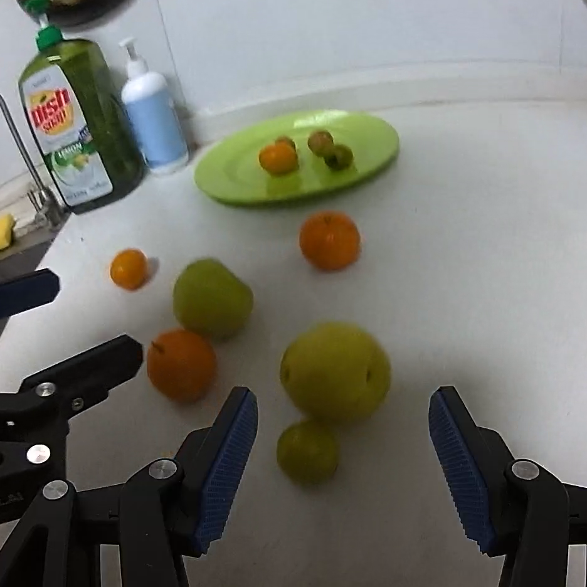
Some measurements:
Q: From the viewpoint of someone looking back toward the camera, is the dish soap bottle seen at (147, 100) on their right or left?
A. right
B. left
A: A
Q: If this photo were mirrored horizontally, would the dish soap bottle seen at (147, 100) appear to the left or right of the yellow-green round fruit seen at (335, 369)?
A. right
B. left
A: A
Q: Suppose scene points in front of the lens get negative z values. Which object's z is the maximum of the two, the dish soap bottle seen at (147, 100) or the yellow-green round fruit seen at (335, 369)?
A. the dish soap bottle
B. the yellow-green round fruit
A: B
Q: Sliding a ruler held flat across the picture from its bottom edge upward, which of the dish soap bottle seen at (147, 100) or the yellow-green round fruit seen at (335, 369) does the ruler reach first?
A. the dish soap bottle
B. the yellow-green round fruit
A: B
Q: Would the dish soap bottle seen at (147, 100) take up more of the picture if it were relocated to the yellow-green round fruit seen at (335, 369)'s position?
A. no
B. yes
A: B
